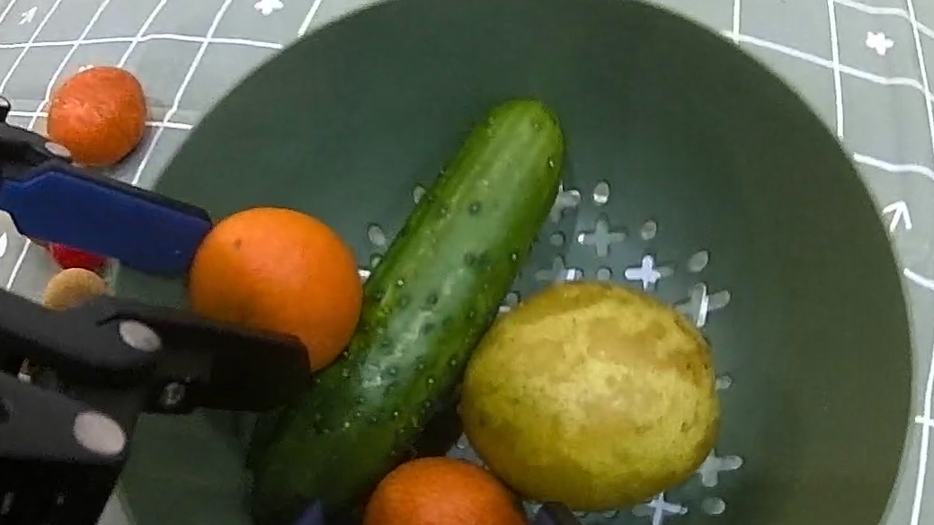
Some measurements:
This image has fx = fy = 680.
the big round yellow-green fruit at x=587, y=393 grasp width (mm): 66
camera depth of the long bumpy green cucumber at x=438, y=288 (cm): 17.9
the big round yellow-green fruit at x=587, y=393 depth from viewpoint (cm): 15.5
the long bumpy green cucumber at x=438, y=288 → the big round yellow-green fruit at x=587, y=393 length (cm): 5.0
